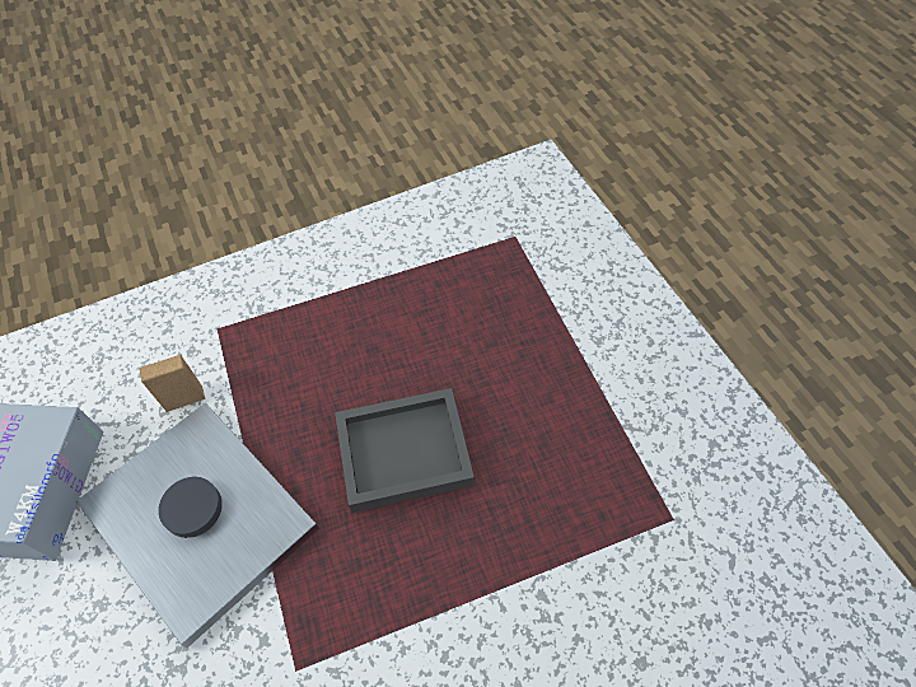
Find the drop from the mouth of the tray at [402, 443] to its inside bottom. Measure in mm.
11
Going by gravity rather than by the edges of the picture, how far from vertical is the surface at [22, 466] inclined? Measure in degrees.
90
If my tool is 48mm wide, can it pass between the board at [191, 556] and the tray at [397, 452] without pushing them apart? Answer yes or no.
no
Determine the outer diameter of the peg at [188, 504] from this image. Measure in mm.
50
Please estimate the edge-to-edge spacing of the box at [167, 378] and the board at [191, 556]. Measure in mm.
12
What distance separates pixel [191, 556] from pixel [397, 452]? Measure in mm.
190
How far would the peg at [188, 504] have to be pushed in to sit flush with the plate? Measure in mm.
12
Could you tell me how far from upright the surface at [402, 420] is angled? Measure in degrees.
89
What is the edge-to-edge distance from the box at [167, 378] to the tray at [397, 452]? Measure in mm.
133
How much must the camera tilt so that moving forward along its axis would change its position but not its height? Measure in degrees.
57
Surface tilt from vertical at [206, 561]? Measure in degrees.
90
